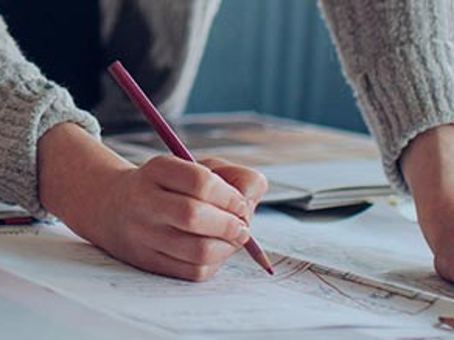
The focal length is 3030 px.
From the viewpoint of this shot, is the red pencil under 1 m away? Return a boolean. False
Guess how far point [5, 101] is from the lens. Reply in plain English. From the lens, point [5, 101] is about 1.86 m away.
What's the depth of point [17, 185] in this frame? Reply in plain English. Relative to the camera, point [17, 185] sits at a depth of 1.86 m.
